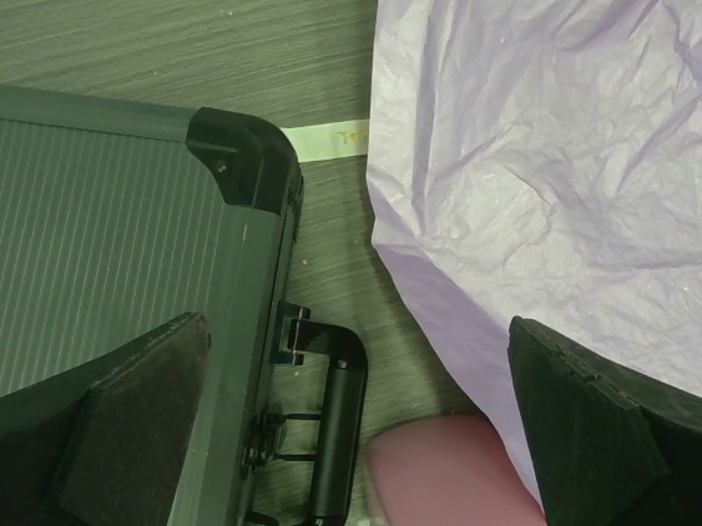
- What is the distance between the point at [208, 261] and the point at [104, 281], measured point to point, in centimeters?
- The distance of the point at [208, 261] from the point at [104, 281] is about 5.0 centimeters.
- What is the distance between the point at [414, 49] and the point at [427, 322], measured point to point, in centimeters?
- The distance of the point at [414, 49] from the point at [427, 322] is about 15.4 centimeters.
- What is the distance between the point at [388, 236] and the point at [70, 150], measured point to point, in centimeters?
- The distance of the point at [388, 236] from the point at [70, 150] is about 18.1 centimeters.
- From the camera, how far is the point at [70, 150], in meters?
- The camera sees the point at [70, 150] at a depth of 0.266 meters.
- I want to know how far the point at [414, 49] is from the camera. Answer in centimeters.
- Measured from the camera, the point at [414, 49] is 30.2 centimeters away.
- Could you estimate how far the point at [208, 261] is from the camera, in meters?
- Measured from the camera, the point at [208, 261] is 0.259 meters away.
